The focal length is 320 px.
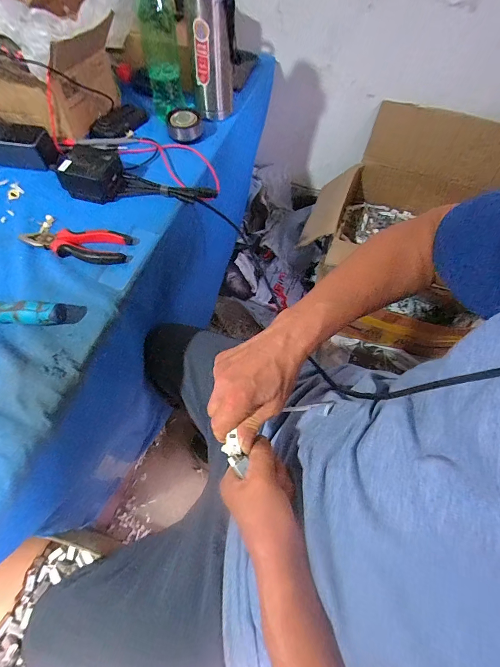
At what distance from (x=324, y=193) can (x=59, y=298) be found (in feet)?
2.786

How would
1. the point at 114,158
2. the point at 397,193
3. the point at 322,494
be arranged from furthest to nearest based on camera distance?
the point at 397,193
the point at 114,158
the point at 322,494

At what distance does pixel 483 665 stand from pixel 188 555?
0.297m

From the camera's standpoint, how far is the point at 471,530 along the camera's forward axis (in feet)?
0.652

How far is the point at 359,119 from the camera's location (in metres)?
0.878

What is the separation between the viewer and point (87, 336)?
0.408 meters

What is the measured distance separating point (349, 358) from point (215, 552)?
82.9 centimetres

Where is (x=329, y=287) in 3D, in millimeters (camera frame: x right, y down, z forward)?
(82, -47, 329)

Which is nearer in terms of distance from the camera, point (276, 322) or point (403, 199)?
point (276, 322)

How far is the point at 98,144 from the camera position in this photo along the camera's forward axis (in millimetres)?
571

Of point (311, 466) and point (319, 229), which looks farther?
point (319, 229)

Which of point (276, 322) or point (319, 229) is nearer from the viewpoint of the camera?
point (276, 322)

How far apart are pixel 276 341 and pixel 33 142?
1.772ft

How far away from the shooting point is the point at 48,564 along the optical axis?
0.772 metres

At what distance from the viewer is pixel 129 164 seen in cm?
56.2

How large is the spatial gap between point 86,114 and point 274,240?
0.636 m

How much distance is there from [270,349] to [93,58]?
23.75 inches

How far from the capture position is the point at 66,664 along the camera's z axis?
0.382 metres

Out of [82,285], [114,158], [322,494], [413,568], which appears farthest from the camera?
[114,158]

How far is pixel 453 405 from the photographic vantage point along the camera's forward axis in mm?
261

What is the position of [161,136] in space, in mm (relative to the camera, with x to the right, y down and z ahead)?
(-168, -373, 604)

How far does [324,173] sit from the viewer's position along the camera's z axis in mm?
1111

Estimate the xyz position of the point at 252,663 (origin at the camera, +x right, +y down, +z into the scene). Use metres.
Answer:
(0.003, 0.331, 0.320)
